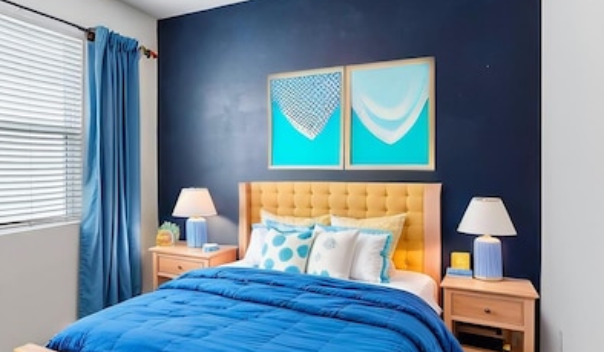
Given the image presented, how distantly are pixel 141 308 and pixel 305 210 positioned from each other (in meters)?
1.70

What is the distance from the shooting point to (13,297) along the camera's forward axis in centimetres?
260

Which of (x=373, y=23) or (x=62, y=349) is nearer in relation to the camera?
(x=62, y=349)

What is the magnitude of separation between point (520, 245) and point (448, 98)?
3.43 feet

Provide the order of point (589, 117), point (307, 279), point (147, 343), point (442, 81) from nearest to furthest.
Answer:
point (147, 343)
point (589, 117)
point (307, 279)
point (442, 81)

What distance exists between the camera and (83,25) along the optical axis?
3.18m

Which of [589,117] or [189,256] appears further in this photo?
[189,256]

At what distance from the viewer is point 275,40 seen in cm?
367

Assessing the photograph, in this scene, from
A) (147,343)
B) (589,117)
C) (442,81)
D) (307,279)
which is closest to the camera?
(147,343)

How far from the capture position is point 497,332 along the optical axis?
2827 mm

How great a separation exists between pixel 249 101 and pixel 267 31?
58cm

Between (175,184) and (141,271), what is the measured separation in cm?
84

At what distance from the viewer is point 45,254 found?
2.85 metres

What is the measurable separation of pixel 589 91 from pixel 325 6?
2.01m

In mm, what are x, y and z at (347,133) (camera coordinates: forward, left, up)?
(3438, -311, 309)

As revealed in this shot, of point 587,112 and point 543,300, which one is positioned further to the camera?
point 543,300

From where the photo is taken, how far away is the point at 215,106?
12.7 ft

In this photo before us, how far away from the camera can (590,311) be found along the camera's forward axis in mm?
1982

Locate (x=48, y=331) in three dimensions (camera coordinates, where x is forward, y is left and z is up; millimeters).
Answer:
(2854, 1759, -1081)

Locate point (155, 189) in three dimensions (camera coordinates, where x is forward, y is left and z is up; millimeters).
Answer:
(4035, 1376, -122)

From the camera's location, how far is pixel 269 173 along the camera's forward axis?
12.1 feet

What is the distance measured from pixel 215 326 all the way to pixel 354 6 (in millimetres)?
2589

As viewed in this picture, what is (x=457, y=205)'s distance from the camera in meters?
3.20
